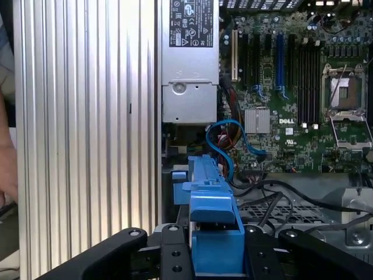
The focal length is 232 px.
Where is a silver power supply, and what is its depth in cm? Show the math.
Pixel: (189, 70)
Endpoints: (162, 61), (218, 61)
Apparent size = 218 - 162 = 56 px
Actual size ~ 6.4 cm
Distance from the camera = focal length * actual size / apparent size = 232 * 6.4 / 56 = 26.5 cm
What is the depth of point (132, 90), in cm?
42.6
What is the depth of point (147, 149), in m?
0.428
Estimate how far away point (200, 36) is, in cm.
26.0
